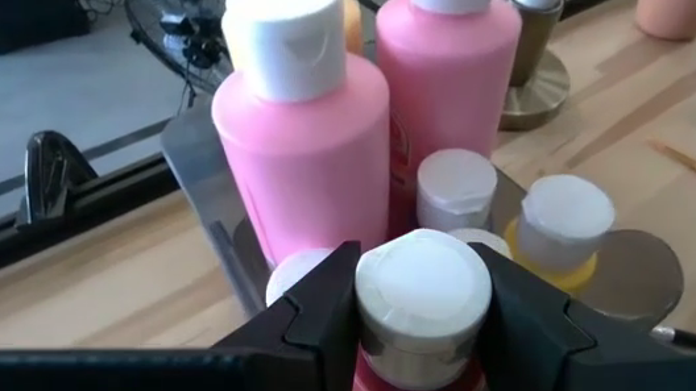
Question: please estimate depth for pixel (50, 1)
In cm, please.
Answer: 218.8 centimetres

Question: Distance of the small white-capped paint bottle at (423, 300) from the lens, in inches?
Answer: 3.1 inches

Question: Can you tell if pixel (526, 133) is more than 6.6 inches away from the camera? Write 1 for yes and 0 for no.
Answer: 1

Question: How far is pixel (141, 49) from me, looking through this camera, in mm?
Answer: 2159 millimetres

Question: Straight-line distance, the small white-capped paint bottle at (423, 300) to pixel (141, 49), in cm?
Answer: 243.7 centimetres

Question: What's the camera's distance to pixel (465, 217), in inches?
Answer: 5.4 inches

